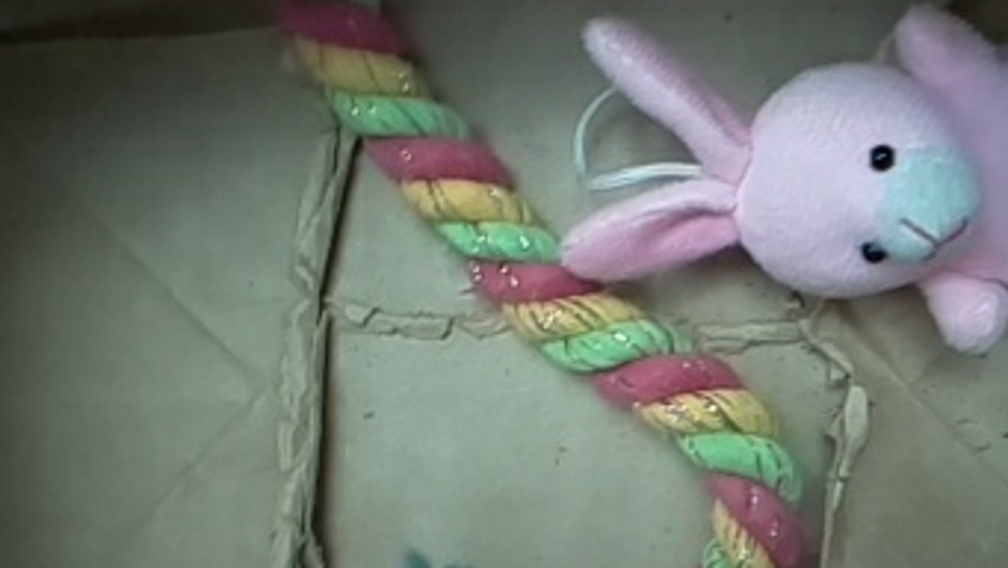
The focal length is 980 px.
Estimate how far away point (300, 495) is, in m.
0.204
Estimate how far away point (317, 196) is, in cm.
20.8
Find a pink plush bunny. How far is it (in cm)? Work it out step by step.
Pixel: (968, 170)
Opposite edges: (875, 291), (930, 6)
Apparent size = √((930 - 875)² + (291 - 6)²) = 290 px
True size ≈ 5.0 cm
Distance = focal length · true size / apparent size = 980 · 5.0 / 290 = 16.9 cm
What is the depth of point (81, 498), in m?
0.213
